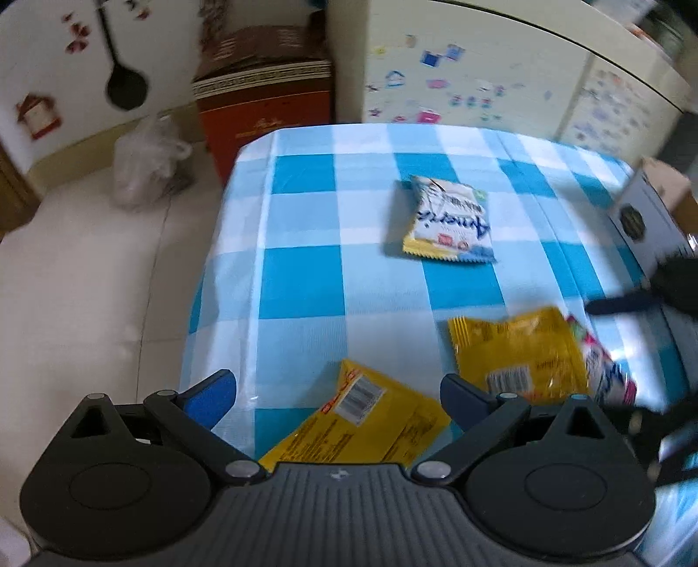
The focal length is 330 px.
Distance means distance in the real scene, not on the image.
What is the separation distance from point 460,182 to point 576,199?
140mm

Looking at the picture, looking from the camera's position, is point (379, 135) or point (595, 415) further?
point (379, 135)

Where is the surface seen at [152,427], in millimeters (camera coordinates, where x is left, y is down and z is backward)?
(57, 39, -81)

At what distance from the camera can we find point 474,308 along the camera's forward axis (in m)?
0.199

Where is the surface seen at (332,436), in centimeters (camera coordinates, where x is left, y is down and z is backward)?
(0.4, 6.8, -15.1)

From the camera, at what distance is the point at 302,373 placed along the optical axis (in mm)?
181

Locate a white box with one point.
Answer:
(646, 223)

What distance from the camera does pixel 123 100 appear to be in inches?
22.80

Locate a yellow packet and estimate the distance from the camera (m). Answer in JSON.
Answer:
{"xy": [362, 425], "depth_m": 0.154}

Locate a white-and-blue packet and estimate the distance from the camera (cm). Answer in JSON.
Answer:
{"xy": [449, 225], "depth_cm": 21.2}

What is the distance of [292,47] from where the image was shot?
15.37 inches

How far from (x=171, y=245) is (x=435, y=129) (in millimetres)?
512

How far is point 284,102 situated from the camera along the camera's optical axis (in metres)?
0.426

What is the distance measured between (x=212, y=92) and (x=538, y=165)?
1.457 ft

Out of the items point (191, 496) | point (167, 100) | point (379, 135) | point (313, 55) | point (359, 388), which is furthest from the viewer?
point (167, 100)

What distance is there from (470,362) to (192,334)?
7.21 inches

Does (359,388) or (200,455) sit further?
(359,388)

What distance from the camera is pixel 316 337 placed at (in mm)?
192

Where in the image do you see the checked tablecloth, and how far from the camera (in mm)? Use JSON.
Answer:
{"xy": [301, 279], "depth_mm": 211}

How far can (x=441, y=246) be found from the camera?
0.686 ft

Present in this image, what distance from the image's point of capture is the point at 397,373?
0.591ft
